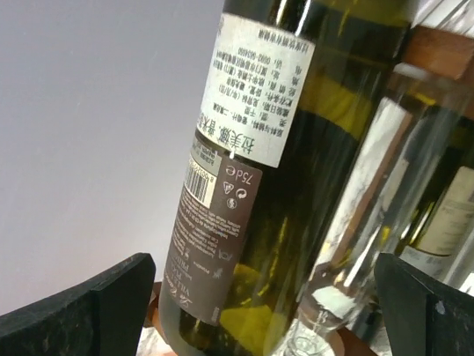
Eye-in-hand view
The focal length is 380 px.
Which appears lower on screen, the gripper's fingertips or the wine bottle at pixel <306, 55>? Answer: The gripper's fingertips are lower in the shot.
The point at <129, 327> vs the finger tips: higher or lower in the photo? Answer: The point at <129, 327> is lower in the photo.
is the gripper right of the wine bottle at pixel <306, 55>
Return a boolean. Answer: false
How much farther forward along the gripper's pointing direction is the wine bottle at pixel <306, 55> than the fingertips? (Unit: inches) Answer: Estimated 1.6 in.
